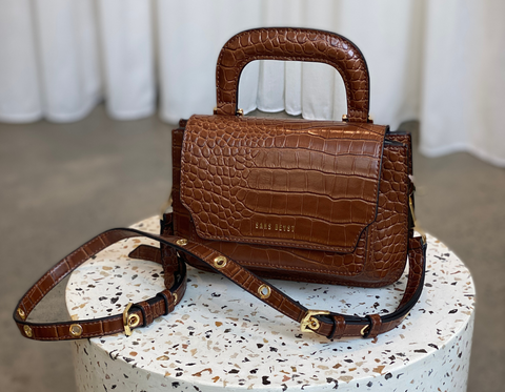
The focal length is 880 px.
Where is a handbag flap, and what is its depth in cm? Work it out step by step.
Location: (282, 181)
Edge pixels: (181, 174), (377, 185)
Size in the image = sqrt((377 - 181)^2 + (185 - 174)^2) = 196 px
Physical size ≈ 16.9 cm
Depth = focal length * physical size / size in the image = 880 * 16.9 / 196 = 75.9 cm
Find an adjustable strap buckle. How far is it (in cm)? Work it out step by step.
Location: (129, 321)
Edge pixels: (129, 303), (129, 335)
Size in the image = 335 - 303 = 32 px
Physical size ≈ 2.7 cm
Depth = focal length * physical size / size in the image = 880 * 2.7 / 32 = 74.2 cm
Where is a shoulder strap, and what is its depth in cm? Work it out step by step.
Location: (178, 288)
Edge pixels: (26, 294), (418, 294)
Size in the image = 418 - 26 = 392 px
Physical size ≈ 32.9 cm
Depth = focal length * physical size / size in the image = 880 * 32.9 / 392 = 73.9 cm
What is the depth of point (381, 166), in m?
0.744
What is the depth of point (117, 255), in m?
0.861
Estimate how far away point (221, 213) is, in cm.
77.5
